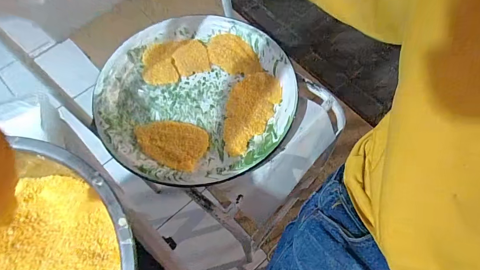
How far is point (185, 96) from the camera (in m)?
0.58
